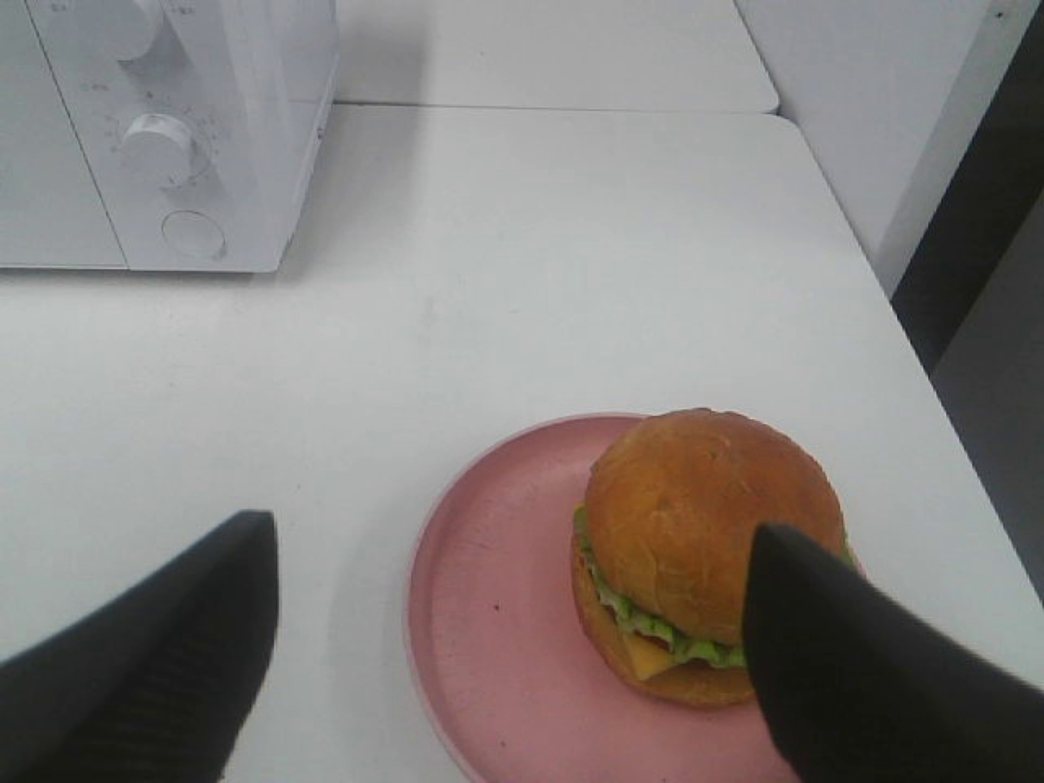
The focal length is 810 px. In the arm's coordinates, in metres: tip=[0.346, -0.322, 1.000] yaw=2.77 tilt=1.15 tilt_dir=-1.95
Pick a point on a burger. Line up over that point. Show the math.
Burger: pixel (702, 514)
Going straight down, the gripper lands: below the picture
Offset right in the picture ~ 0.076 m
Offset up in the picture ~ 0.111 m
Picture right, in the arm's axes = (cos(yaw), sin(yaw)) = (cos(2.77), sin(2.77)) = (-0.932, 0.363)
Picture up, in the arm's axes = (-sin(yaw), cos(yaw)) = (-0.363, -0.932)
Move = offset right * picture right + offset up * picture up = 0.076 * (-0.932, 0.363) + 0.111 * (-0.363, -0.932) = (-0.111, -0.076) m
Target = tip + move = (0.346, -0.322) + (-0.111, -0.076) = (0.235, -0.398) m
Length of the move = sqrt((-0.111)**2 + (-0.076)**2) = 0.135 m
Lined up to begin with (within 0.02 m)? 0.135 >= 0.02, so no
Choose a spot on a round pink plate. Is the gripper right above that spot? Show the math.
Round pink plate: pixel (490, 620)
Going straight down, the gripper lands: below the picture
Offset right in the picture ~ 0.000 m
Offset up in the picture ~ 0.117 m
Picture right, in the arm's axes = (cos(yaw), sin(yaw)) = (cos(2.77), sin(2.77)) = (-0.932, 0.363)
Picture up, in the arm's axes = (-sin(yaw), cos(yaw)) = (-0.363, -0.932)
Move = offset right * picture right + offset up * picture up = 0.000 * (-0.932, 0.363) + 0.117 * (-0.363, -0.932) = (-0.042, -0.109) m
Target = tip + move = (0.346, -0.322) + (-0.042, -0.109) = (0.304, -0.431) m
Length of the move = sqrt((-0.042)**2 + (-0.109)**2) = 0.117 m
Lined up (within 0.02 m)? 0.117 >= 0.02, so no
